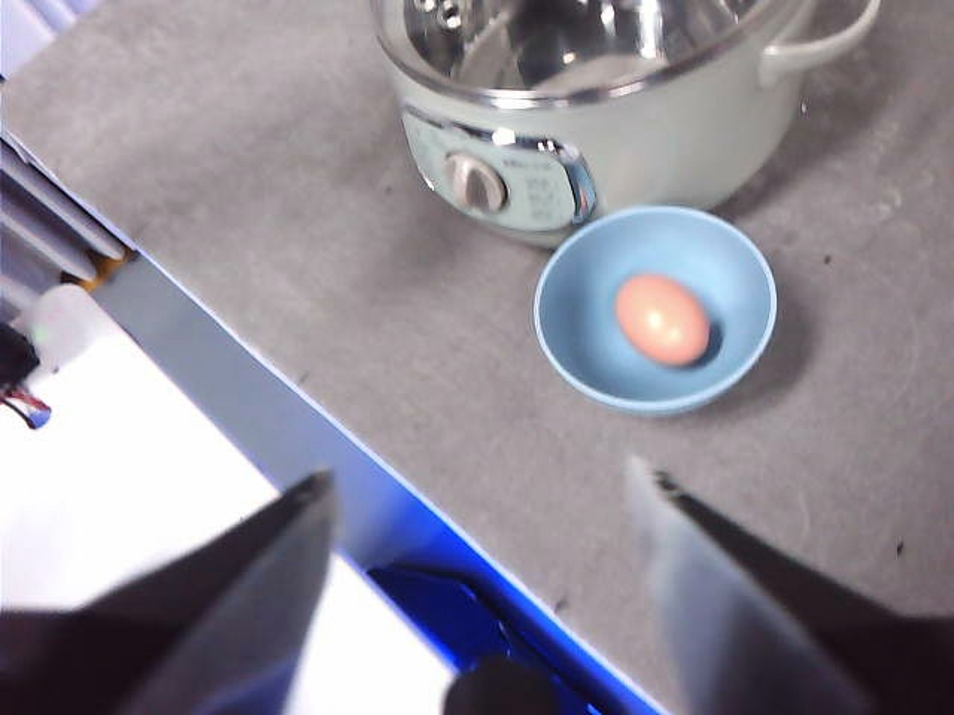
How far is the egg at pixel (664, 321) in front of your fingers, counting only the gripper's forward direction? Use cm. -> 22.2 cm
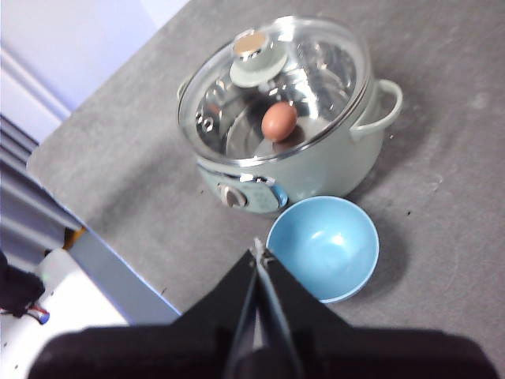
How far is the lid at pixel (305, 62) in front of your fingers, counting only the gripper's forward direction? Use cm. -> 36.9 cm
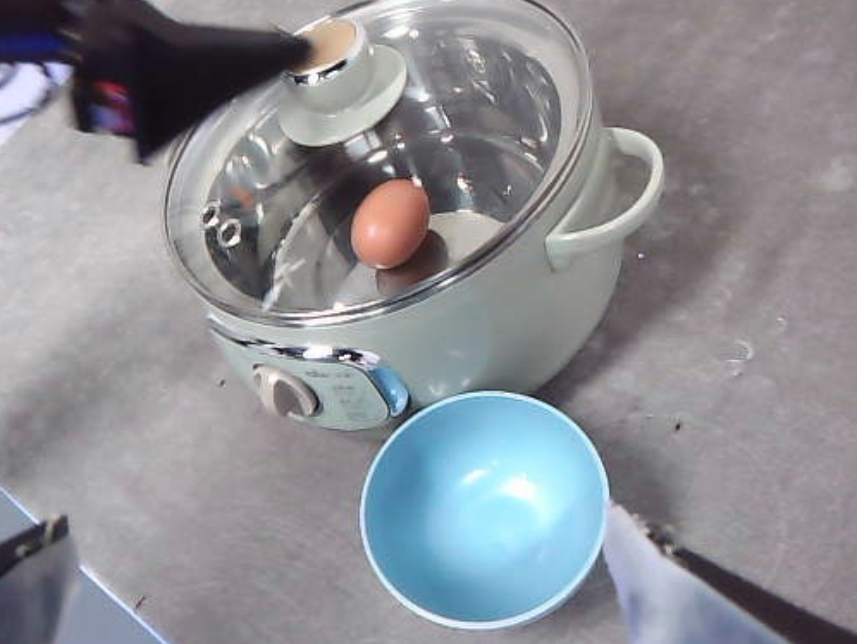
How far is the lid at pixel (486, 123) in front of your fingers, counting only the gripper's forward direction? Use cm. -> 36.0 cm
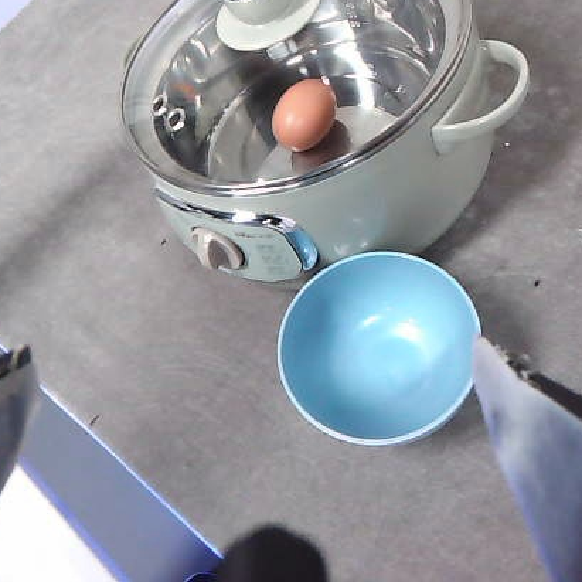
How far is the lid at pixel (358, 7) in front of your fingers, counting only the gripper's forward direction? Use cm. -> 36.3 cm
